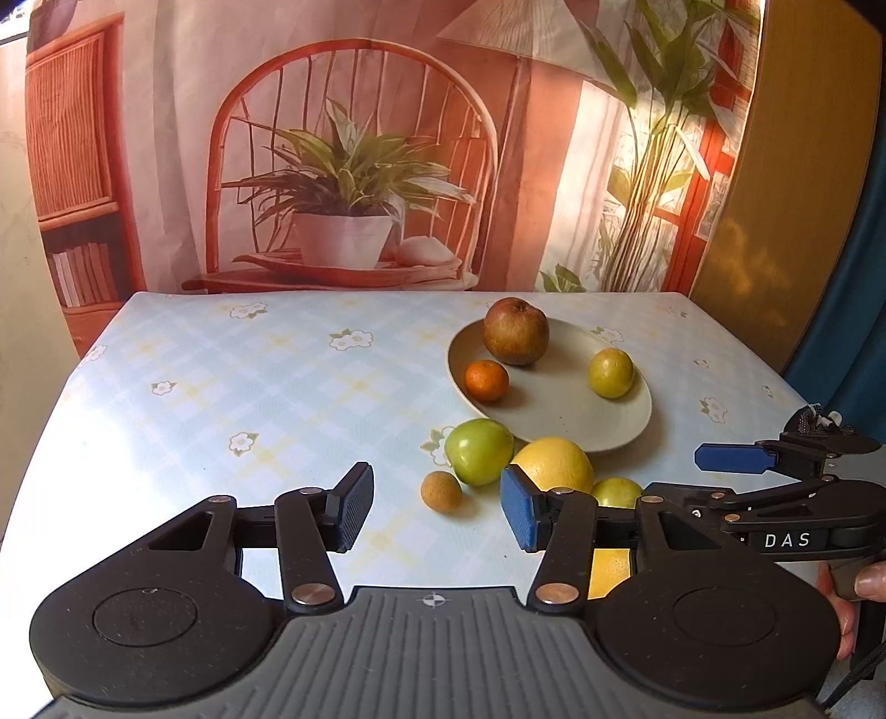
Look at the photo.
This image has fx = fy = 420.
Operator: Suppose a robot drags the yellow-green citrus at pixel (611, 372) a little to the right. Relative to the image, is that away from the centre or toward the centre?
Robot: away from the centre
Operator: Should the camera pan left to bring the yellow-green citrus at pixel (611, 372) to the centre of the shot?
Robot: no
